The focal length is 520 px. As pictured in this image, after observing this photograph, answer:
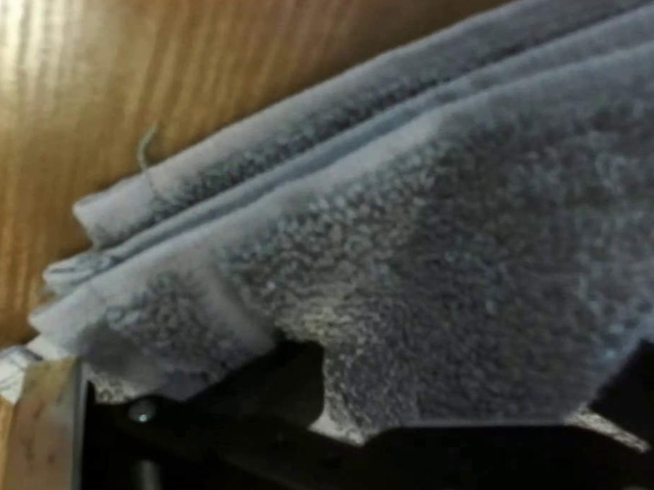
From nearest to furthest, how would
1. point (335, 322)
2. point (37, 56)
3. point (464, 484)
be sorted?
1. point (464, 484)
2. point (37, 56)
3. point (335, 322)

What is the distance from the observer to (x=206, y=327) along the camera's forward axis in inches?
4.91

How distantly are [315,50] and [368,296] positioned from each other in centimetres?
5.8

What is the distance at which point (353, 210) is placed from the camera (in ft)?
0.380

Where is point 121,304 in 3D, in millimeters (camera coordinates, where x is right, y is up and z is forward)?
(-48, -14, 122)

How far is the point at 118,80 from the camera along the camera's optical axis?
0.341 ft

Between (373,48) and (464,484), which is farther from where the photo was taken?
(373,48)

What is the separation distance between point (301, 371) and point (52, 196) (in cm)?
6.8

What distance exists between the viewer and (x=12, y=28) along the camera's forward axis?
99 mm

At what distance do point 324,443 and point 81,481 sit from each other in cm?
3.8

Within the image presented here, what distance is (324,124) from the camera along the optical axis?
11.6 cm

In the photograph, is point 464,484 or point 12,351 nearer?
point 464,484

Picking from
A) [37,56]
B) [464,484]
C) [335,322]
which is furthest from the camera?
[335,322]

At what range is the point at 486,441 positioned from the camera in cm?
9.3

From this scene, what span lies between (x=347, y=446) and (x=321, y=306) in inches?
1.91

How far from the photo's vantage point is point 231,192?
0.118 meters

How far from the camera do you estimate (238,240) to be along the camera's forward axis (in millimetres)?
119

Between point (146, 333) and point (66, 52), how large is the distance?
0.206 ft

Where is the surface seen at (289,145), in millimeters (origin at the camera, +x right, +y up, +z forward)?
(-8, 22, 117)

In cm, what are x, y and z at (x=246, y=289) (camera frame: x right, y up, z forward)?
(-1.9, -1.1, 12.5)

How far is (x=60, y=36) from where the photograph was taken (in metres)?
0.101

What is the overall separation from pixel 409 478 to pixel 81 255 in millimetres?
89

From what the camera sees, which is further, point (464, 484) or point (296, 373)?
point (296, 373)
